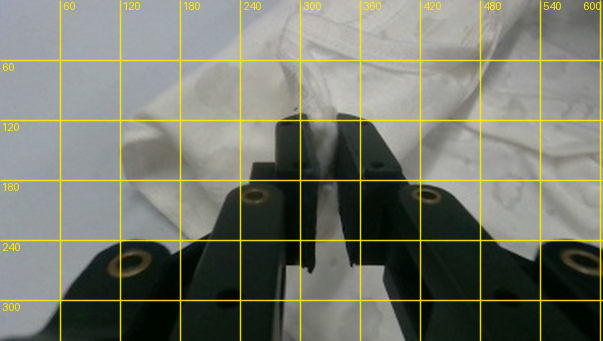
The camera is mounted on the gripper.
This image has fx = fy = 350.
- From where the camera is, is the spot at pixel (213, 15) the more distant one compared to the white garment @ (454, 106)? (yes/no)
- Yes.
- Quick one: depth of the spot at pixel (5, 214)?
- It's roughly 13.8 centimeters from the lens.
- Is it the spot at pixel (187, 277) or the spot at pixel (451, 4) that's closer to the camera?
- The spot at pixel (187, 277) is the nearer one.
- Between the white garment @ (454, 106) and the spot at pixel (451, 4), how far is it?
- I'd say 5.7 centimeters.
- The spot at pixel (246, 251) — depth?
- Looks like 6.4 centimeters.
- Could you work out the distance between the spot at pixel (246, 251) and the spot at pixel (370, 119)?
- About 8.7 centimeters apart.
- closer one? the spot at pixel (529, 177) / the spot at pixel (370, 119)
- It's the spot at pixel (370, 119).
